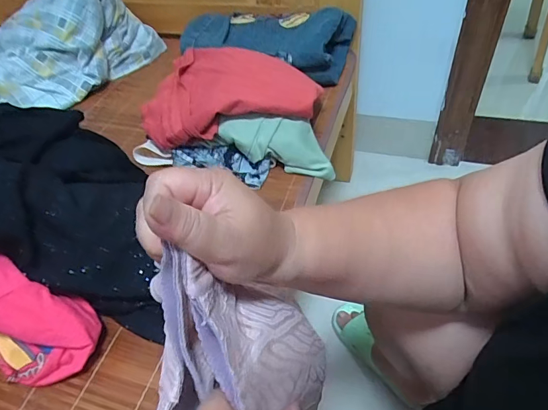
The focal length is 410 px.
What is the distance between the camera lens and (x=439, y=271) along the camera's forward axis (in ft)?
1.06

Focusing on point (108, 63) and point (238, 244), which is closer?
point (238, 244)

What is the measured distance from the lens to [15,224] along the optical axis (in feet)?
1.29

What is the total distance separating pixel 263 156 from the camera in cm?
57.4

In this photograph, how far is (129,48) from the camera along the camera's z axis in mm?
855

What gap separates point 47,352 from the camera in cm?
41.0

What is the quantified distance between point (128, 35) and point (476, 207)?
2.685 feet

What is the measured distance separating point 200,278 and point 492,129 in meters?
1.28

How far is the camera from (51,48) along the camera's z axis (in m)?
0.78

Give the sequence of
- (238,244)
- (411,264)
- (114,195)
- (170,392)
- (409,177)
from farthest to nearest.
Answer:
1. (409,177)
2. (114,195)
3. (411,264)
4. (170,392)
5. (238,244)

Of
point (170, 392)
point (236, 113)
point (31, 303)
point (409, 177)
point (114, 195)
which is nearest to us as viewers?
point (170, 392)

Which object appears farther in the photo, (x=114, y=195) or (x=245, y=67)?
(x=245, y=67)

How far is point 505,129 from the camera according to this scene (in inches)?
49.55

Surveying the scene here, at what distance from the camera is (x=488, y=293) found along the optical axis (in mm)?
317

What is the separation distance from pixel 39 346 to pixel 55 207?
0.14 m

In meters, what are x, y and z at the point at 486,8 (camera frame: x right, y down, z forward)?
(0.429, -0.396, 0.826)

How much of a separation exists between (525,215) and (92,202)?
0.41 metres

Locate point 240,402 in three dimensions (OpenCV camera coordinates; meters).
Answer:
(-0.020, 0.117, 0.242)

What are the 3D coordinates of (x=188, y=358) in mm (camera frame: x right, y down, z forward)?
(-52, 94, 250)

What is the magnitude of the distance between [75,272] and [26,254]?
0.05 metres

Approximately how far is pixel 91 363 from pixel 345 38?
693mm

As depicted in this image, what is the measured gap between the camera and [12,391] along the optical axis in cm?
42.0

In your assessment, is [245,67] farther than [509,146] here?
No
